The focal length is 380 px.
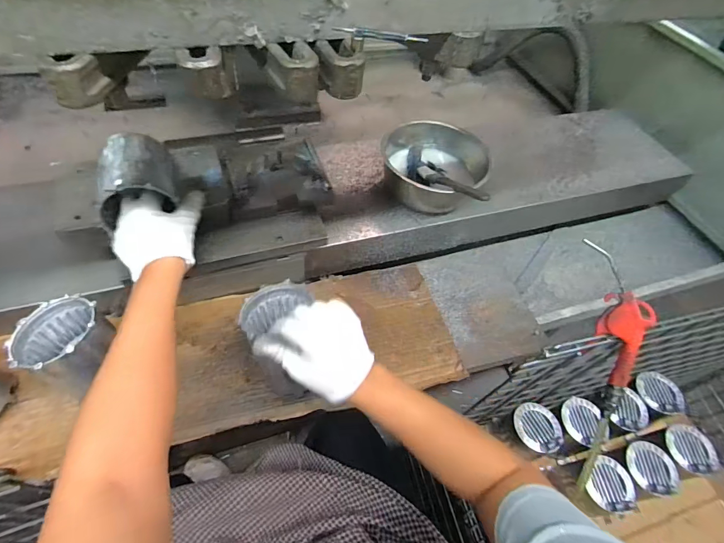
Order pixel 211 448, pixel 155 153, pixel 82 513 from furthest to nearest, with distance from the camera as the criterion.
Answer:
pixel 211 448
pixel 155 153
pixel 82 513

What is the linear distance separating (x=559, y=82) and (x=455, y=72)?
35.5 centimetres

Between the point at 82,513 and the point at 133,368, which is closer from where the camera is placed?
the point at 82,513

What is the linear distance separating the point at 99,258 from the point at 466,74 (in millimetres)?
1104

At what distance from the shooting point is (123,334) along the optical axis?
14.53 inches

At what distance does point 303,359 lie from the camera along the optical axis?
41.5cm

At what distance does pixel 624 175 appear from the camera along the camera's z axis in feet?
2.535

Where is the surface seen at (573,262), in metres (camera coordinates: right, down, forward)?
(0.465, -0.020, 0.863)

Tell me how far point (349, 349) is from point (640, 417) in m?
0.696

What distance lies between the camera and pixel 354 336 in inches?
17.49

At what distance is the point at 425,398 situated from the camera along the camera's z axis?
1.485 ft

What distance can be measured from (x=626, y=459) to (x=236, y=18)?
2.957 feet

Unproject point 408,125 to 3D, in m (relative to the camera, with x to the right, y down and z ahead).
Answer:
(0.086, -0.272, 0.724)

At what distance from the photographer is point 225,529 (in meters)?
0.566

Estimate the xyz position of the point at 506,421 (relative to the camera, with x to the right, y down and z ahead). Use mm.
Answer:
(293, 305, 788)

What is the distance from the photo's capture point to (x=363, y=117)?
1.085 meters

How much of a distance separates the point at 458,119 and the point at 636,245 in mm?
611

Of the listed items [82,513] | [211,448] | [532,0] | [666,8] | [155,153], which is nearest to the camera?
[82,513]

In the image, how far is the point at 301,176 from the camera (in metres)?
0.606

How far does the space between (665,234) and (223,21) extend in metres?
1.054

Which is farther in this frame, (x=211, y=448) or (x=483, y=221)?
(x=211, y=448)

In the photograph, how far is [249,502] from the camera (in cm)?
59.2

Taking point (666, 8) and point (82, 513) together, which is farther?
point (666, 8)
